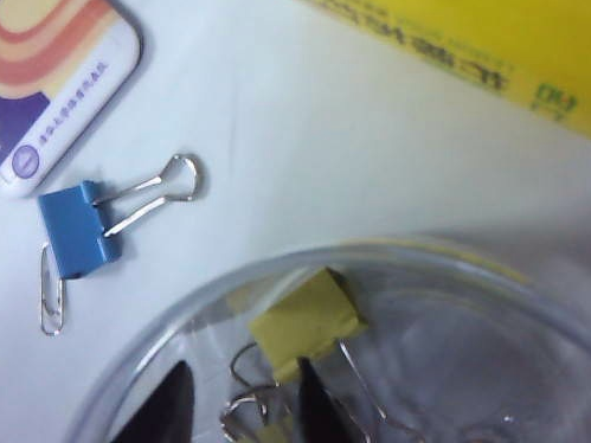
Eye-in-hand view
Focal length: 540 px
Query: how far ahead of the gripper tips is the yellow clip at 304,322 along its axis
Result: 2.7 centimeters
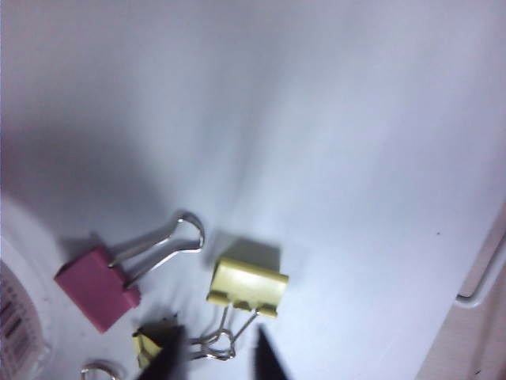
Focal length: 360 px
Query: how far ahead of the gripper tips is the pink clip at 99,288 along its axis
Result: 2.5 centimeters
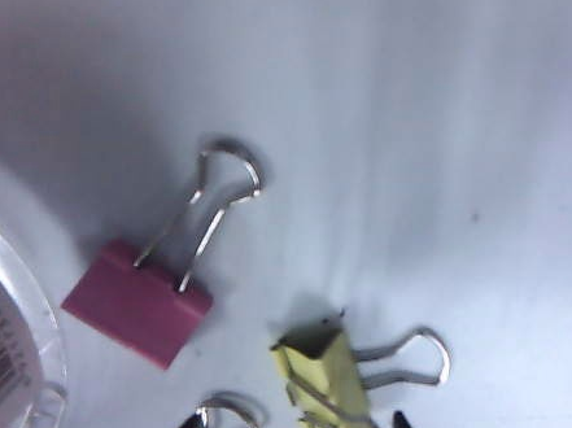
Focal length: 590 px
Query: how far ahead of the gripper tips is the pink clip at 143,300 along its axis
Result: 3.3 centimeters
